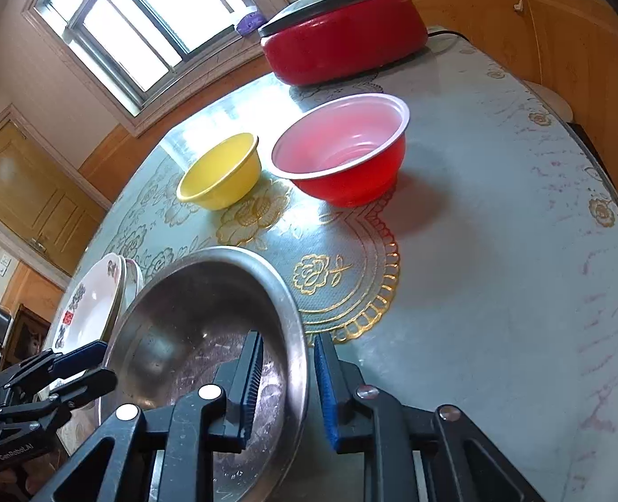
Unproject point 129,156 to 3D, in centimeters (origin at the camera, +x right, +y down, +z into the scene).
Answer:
(-138.9, -77.6, 174.4)

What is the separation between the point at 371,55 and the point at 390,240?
343mm

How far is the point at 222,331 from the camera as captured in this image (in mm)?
179

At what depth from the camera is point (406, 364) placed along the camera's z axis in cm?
13.3

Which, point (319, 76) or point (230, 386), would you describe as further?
point (319, 76)

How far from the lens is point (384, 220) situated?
0.197m

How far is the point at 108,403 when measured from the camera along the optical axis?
0.134 meters

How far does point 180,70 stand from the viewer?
127.1 cm

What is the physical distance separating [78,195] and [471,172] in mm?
3022

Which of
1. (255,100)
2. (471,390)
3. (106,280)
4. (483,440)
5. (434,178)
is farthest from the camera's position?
(255,100)

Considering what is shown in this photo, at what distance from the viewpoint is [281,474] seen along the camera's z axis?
0.238 ft

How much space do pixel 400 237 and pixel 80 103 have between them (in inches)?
92.96

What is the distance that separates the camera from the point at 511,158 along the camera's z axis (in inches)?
6.83

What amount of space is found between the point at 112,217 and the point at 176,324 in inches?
23.32

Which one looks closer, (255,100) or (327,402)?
(327,402)

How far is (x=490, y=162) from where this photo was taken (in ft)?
0.595

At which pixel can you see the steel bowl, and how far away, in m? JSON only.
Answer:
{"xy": [205, 357], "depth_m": 0.177}

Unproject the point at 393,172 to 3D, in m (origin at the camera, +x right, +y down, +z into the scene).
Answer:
(0.061, -0.056, 0.186)
